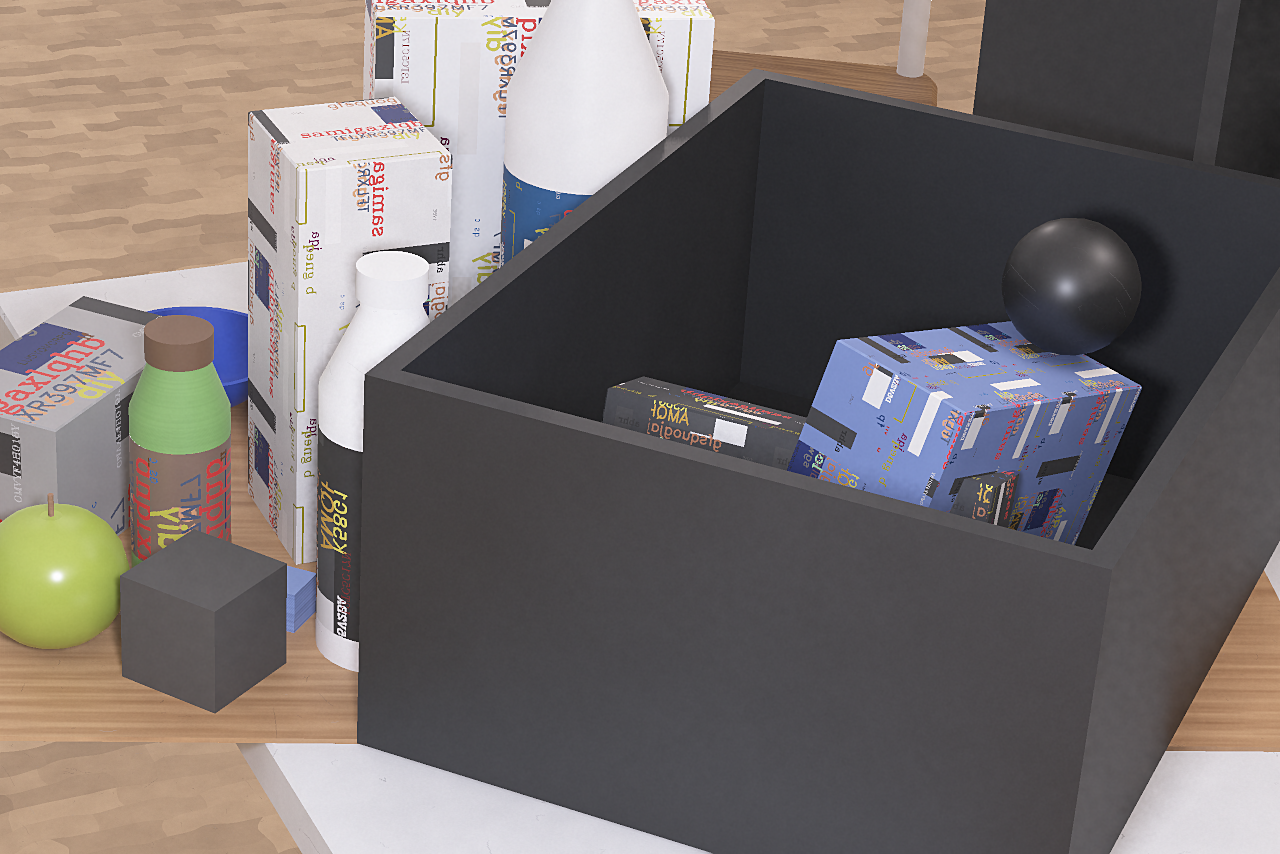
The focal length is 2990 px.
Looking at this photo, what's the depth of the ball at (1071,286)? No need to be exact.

About 1.3m

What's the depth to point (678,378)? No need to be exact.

About 1.5m

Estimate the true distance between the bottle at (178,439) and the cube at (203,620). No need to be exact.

About 0.1m

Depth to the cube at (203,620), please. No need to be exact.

About 1.2m

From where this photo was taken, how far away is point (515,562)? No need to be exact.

About 1.2m

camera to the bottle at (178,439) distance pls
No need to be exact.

About 1.3m

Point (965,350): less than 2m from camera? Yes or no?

Yes

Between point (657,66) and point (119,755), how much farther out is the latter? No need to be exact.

About 1.3m

